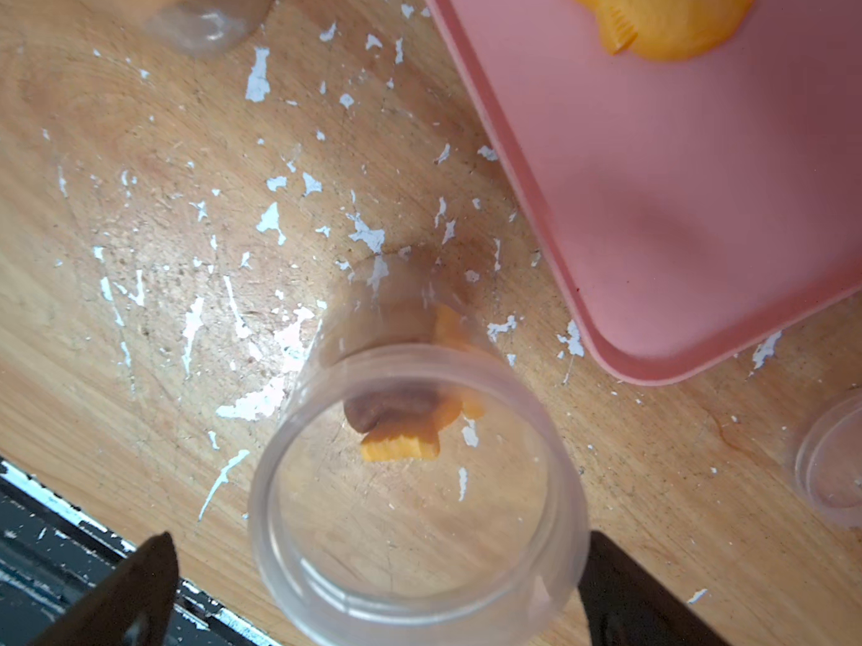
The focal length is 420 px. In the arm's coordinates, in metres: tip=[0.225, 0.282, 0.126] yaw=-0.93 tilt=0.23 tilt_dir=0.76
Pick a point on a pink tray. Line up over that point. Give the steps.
Pink tray: at (731, 184)
Spot straight below the gripper: (387, 373)
Gap right in the image ≈ 0.145 m
Gap up in the image ≈ 0.082 m
Image right, in the arm's axes = (cos(yaw), sin(yaw)) = (cos(-0.93), sin(-0.93)) = (0.598, -0.802)
Image up, in the arm's axes = (-sin(yaw), cos(yaw)) = (0.802, 0.598)
Move = gap right * image right + gap up * image up = 0.145 * (0.598, -0.802) + 0.082 * (0.802, 0.598) = (0.152, -0.067) m
New position = tip + move = (0.225, 0.282) + (0.152, -0.067) = (0.377, 0.215) m
Distance to move = sqrt(0.152^2 + (-0.067)^2) = 0.166 m
Already lined up (within 0.02 m)? 0.166 >= 0.02, so no
